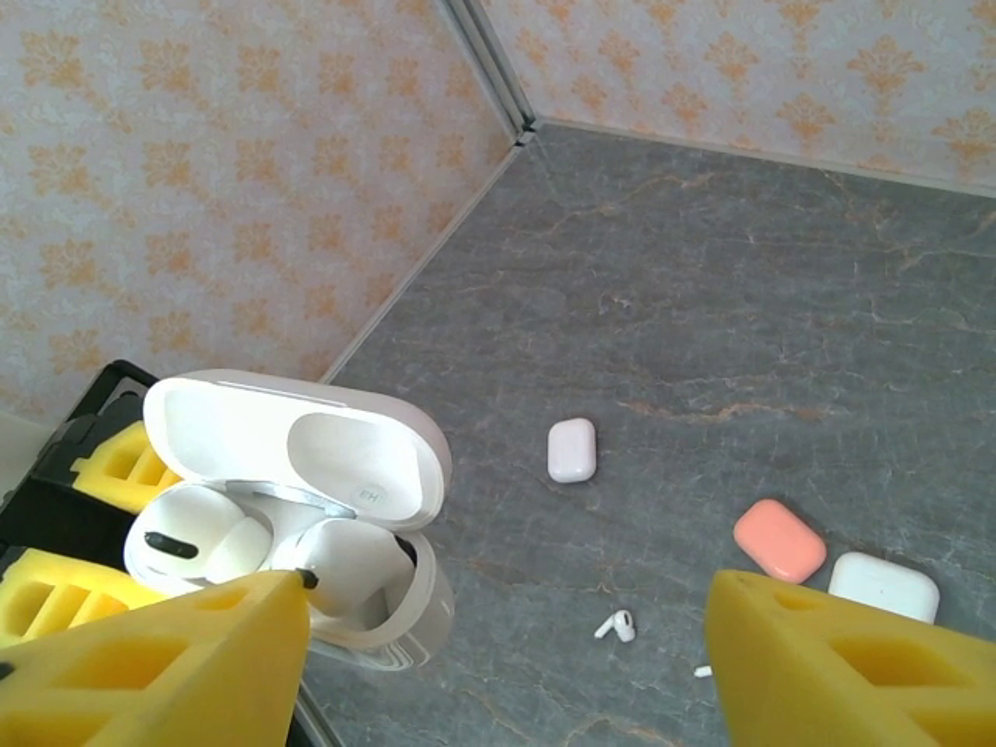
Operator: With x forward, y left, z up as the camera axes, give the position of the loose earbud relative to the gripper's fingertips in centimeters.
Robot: (36.7, -8.7, -16.1)
